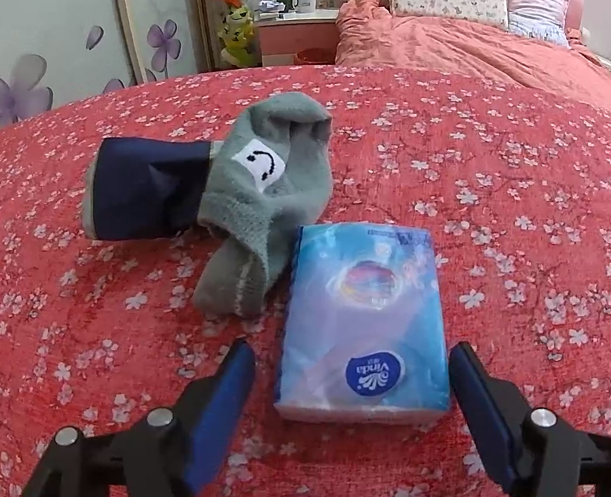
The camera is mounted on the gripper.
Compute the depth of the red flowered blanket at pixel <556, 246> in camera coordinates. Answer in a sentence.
The picture puts the red flowered blanket at pixel <556, 246> at a depth of 14.9 cm.
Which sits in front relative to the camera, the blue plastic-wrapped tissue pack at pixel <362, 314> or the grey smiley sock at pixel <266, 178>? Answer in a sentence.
In this photo, of the blue plastic-wrapped tissue pack at pixel <362, 314> and the grey smiley sock at pixel <266, 178>, the one closer to the camera is the blue plastic-wrapped tissue pack.
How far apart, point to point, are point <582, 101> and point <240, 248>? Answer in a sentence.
A straight line from point <582, 101> to point <240, 248> would be 136.0 cm long.
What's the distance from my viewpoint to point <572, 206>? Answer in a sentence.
The camera's distance to point <572, 206> comes out to 16.7 cm.
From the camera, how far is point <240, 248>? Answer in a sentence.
Point <240, 248> lies at roughly 12.4 cm from the camera.
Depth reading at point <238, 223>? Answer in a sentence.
The camera sees point <238, 223> at a depth of 12.1 cm.
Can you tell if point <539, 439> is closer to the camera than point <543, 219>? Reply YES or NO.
YES
